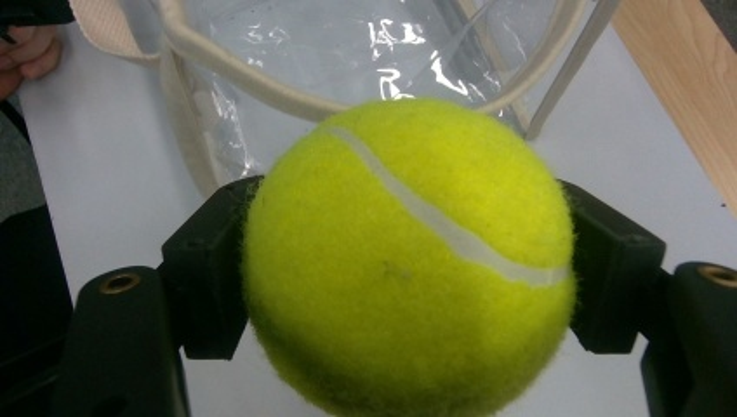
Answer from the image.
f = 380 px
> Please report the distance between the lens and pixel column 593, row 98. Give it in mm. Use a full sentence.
From the lens, pixel column 593, row 98 is about 310 millimetres away.
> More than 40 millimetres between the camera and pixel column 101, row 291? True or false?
True.
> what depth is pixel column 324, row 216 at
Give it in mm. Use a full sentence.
The camera sees pixel column 324, row 216 at a depth of 66 millimetres.
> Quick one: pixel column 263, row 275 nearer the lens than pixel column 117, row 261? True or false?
True.
